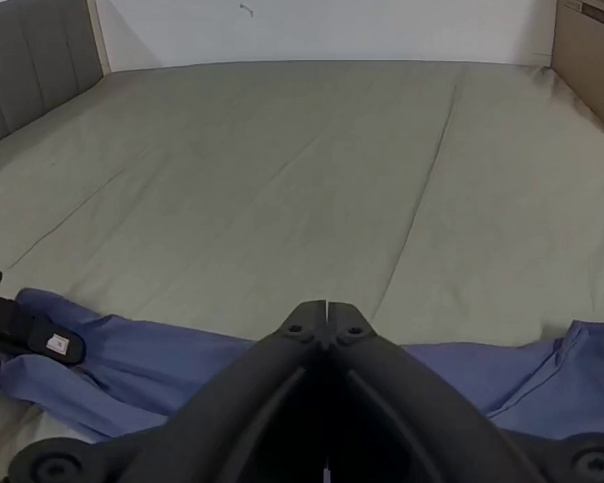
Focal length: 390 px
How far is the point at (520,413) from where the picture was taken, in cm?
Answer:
26.6 cm
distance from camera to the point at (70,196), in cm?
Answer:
59.8 cm
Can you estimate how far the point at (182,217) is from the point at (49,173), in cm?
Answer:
36.8 cm
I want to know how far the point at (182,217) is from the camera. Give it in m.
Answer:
0.530 m
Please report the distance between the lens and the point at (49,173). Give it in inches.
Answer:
26.3 in
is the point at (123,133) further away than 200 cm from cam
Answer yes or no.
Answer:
No
